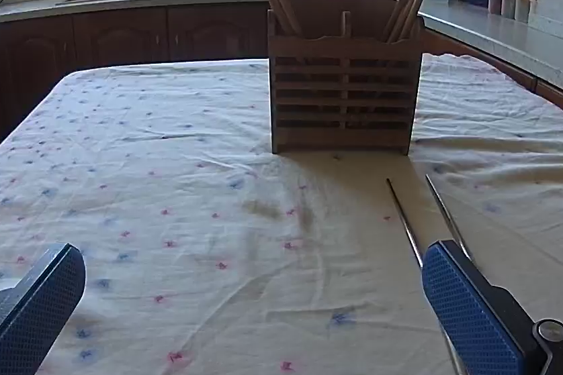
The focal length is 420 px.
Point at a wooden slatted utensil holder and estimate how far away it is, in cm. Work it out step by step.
Location: (342, 89)
Opposite edges: (268, 57), (421, 57)
Size in pixels = 421 − 268 = 153 px
True size ≈ 14.4 cm
Distance from the camera = focal length × true size ÷ size in pixels = 420 × 14.4 ÷ 153 = 39.5 cm
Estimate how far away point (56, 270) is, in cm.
9.2
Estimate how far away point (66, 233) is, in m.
0.286
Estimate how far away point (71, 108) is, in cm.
53.2
